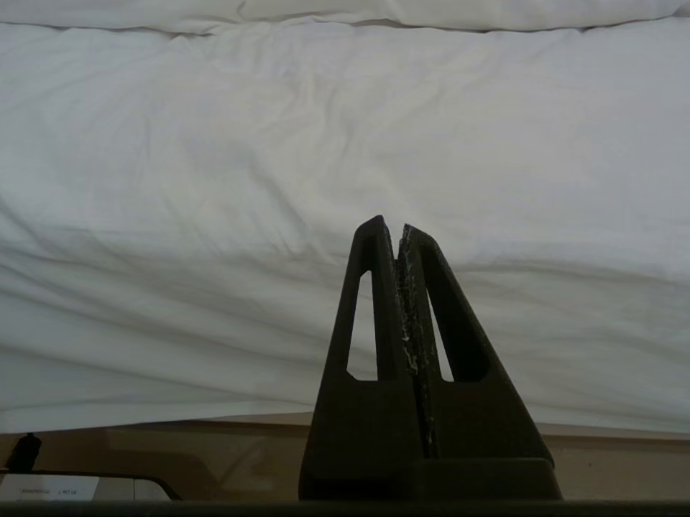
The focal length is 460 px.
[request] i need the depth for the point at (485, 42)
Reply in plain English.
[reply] Relative to the camera, the point at (485, 42) sits at a depth of 0.42 m.
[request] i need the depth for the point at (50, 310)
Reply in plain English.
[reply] Relative to the camera, the point at (50, 310) sits at a depth of 0.38 m.
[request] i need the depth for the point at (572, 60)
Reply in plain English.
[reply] Relative to the camera, the point at (572, 60) sits at a depth of 0.40 m.
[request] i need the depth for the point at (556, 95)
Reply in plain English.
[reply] Relative to the camera, the point at (556, 95) sits at a depth of 0.37 m.
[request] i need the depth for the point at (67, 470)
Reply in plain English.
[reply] Relative to the camera, the point at (67, 470) sits at a depth of 0.75 m.
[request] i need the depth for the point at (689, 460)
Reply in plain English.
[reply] Relative to the camera, the point at (689, 460) sits at a depth of 0.72 m.
